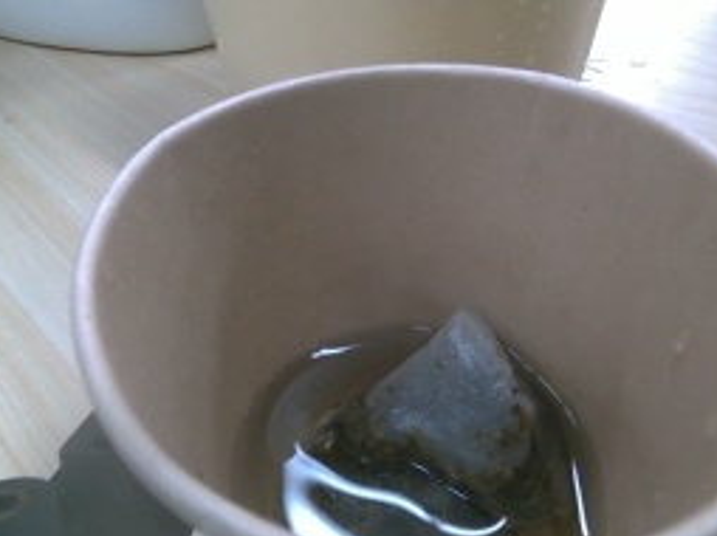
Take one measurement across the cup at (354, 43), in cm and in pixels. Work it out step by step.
Physical size ≈ 12.2 cm
Edges: (218, 43), (588, 43)
Size in pixels = 588 − 218 = 370 px
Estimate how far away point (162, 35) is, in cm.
28.2
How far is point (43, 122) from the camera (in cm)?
25.0
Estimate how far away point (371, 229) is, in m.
0.101
